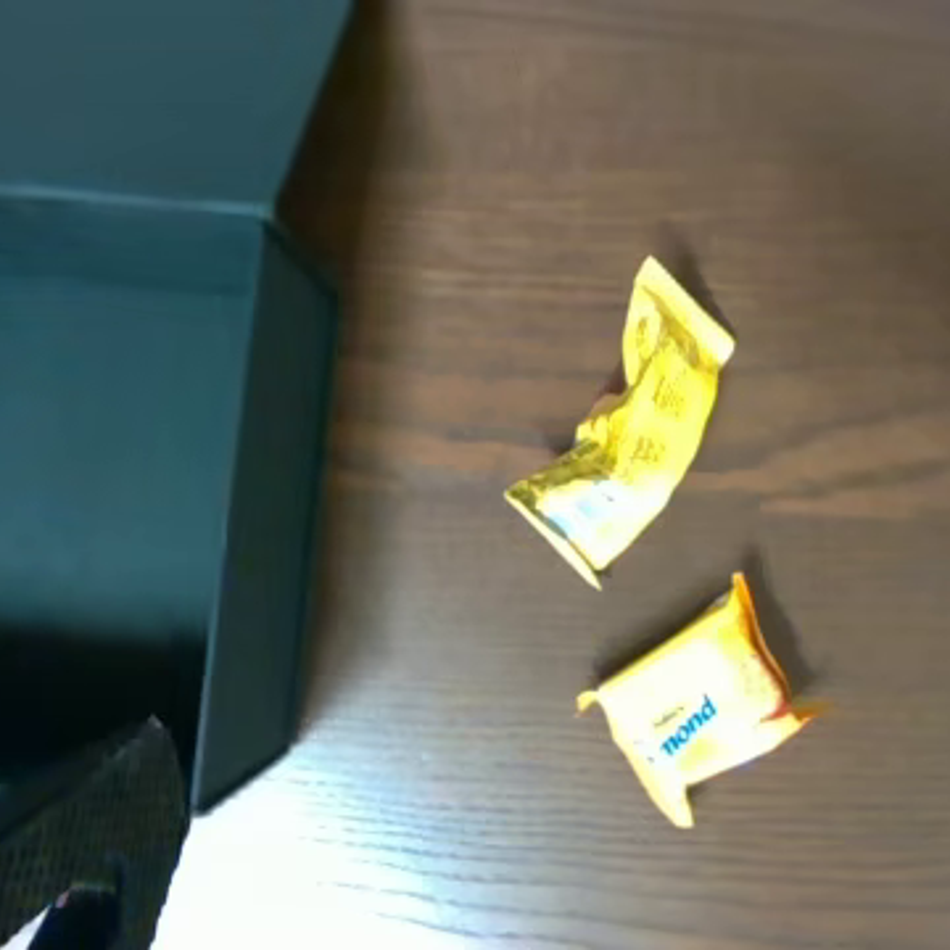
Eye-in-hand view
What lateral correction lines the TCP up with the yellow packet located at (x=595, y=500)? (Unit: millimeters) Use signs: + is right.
3
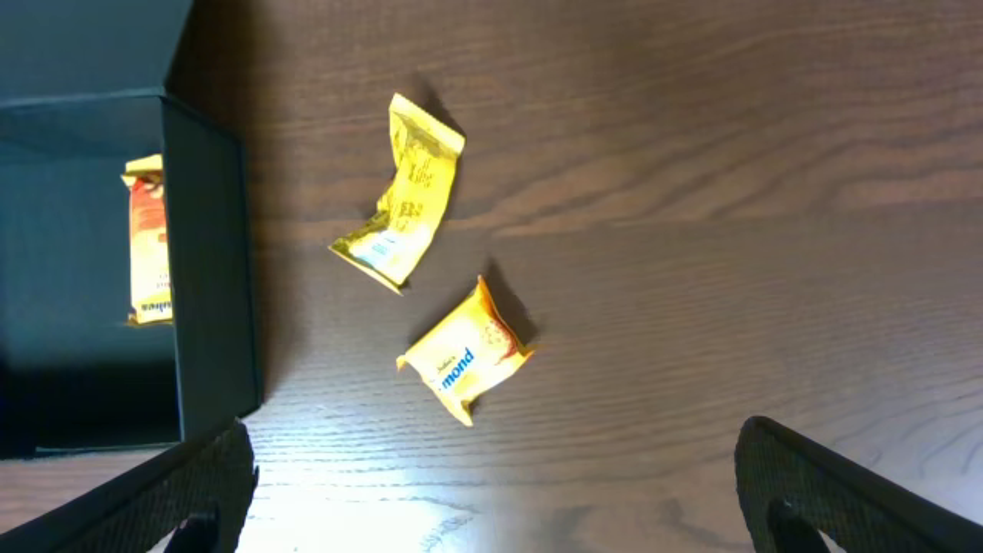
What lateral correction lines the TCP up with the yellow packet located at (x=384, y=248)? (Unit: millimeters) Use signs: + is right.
-62
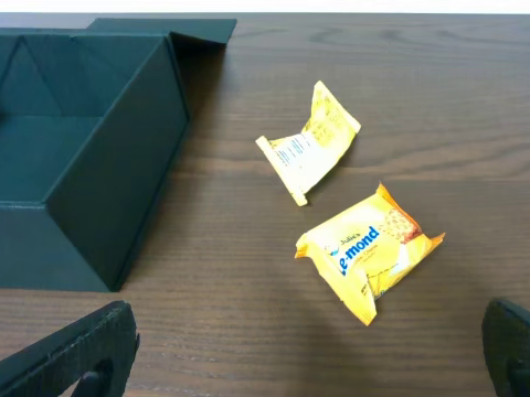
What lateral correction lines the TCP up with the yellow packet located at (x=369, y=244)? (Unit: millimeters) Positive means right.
37
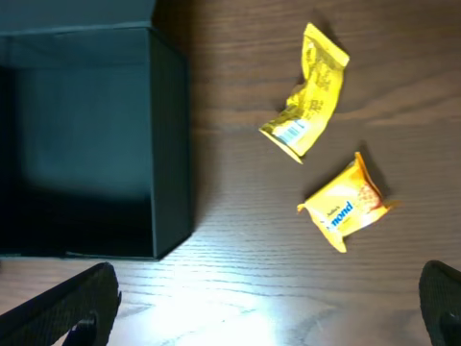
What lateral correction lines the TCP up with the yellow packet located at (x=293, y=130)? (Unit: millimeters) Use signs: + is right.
24
